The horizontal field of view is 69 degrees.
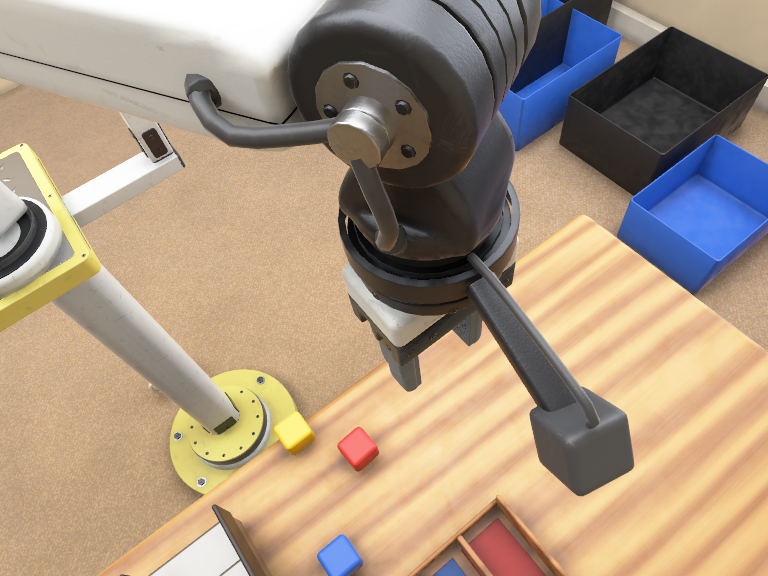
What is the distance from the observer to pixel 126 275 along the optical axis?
1.932 metres

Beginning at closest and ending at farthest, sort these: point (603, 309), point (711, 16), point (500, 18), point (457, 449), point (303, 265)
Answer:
point (500, 18), point (457, 449), point (603, 309), point (303, 265), point (711, 16)

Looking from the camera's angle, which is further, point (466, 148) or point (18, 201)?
point (18, 201)

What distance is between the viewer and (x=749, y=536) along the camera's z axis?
671mm

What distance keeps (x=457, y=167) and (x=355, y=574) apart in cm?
67.4

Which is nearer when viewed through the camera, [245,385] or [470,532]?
[470,532]

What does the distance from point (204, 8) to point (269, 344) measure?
64.42 inches

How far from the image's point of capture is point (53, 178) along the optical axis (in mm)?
2227

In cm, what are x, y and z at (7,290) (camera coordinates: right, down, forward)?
(-42.8, 0.3, 63.4)

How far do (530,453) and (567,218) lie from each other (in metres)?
1.272

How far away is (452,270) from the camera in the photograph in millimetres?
200

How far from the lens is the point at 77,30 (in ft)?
0.538

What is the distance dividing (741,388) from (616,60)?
6.126ft

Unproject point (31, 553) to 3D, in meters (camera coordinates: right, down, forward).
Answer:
(-0.933, 0.703, 1.478)

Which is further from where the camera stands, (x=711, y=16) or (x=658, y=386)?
(x=711, y=16)

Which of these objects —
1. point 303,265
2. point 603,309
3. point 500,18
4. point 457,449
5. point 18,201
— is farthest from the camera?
point 303,265

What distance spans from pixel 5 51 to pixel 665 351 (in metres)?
0.830

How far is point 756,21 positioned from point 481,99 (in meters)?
2.328

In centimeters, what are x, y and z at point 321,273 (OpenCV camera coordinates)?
(-20.7, -4.8, 185.0)

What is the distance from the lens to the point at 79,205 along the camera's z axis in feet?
2.414

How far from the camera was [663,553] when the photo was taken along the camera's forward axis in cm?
67.2

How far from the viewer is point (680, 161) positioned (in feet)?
5.607

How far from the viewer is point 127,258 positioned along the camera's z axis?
1971 mm
